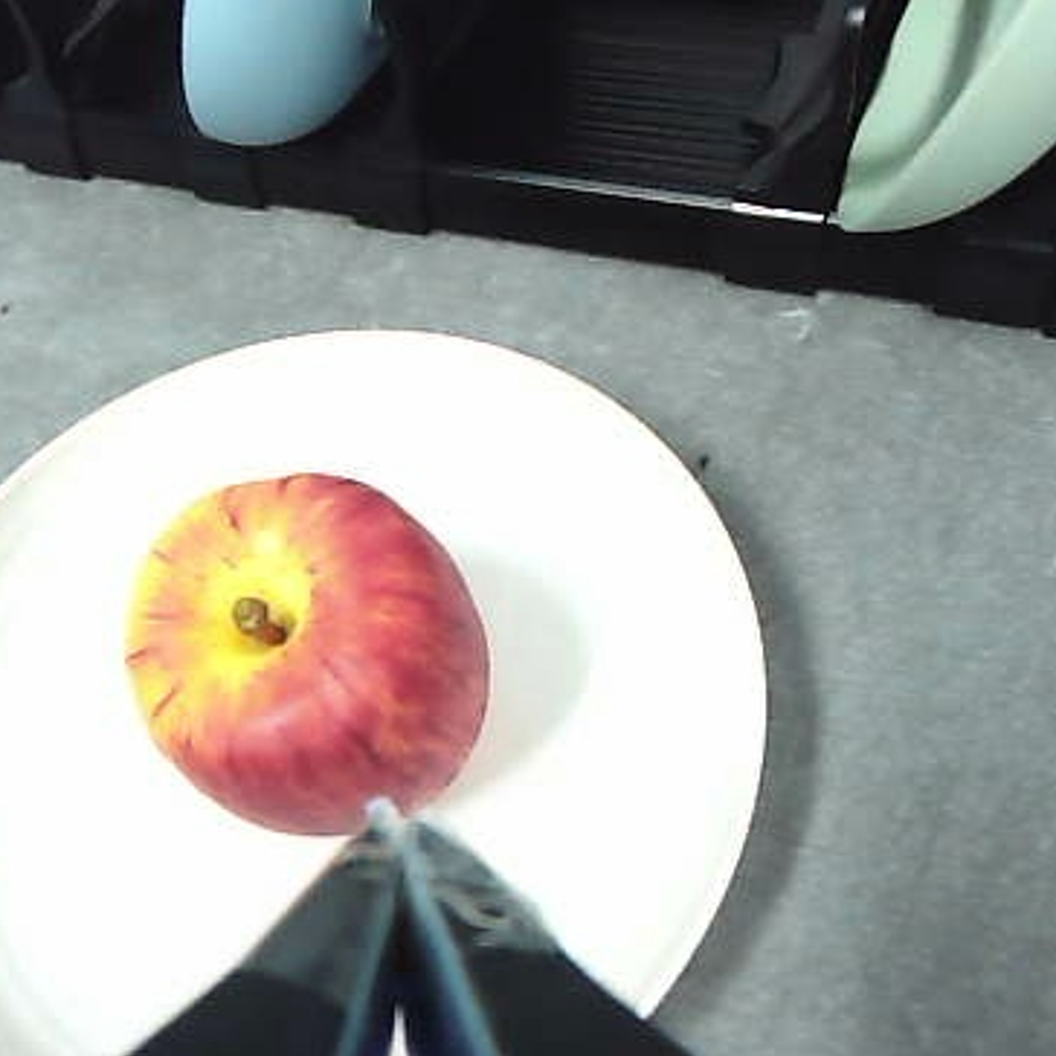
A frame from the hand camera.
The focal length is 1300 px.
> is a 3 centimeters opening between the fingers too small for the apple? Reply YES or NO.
YES
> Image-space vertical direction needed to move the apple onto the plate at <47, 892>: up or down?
down
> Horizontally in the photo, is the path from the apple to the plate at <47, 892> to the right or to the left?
left
